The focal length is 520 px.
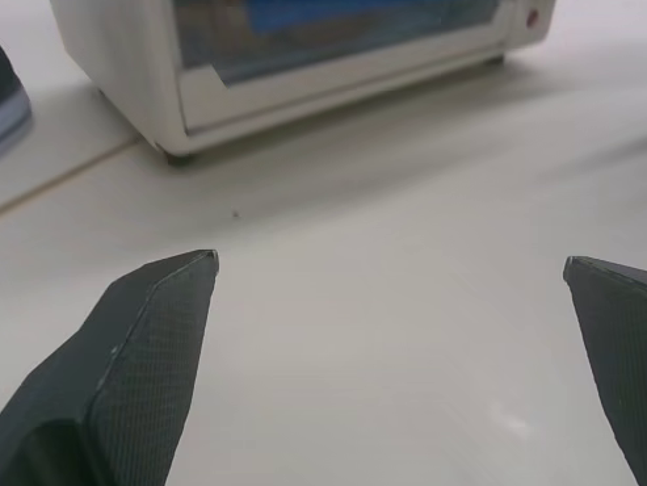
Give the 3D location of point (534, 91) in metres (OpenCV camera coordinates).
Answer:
(0.146, -0.105, 0.347)

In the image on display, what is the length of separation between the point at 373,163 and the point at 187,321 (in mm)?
207

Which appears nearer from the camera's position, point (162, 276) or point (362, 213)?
point (162, 276)

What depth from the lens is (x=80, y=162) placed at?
28.6 cm

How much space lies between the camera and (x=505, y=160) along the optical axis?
0.915 ft

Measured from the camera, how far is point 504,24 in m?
0.352

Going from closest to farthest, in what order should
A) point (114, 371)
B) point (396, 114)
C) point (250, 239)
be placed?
point (114, 371), point (250, 239), point (396, 114)

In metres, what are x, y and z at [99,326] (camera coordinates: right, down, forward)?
(-0.030, 0.011, 0.070)

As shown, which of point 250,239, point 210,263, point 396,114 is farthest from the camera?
point 396,114

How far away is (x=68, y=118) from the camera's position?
0.325m

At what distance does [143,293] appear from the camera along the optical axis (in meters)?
0.075

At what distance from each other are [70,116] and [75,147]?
43 millimetres

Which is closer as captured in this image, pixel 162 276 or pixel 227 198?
pixel 162 276

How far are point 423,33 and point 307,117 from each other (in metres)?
0.093

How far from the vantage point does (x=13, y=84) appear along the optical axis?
309 millimetres

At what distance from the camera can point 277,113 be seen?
288 millimetres

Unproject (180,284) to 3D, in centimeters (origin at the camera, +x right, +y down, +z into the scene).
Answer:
(-2.2, 0.7, 8.3)

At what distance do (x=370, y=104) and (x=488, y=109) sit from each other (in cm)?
7.6

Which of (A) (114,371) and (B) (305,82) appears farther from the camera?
(B) (305,82)

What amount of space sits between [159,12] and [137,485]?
0.215 metres

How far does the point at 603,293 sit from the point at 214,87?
22.1 centimetres

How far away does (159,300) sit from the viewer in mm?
76

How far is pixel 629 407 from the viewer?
0.077 m
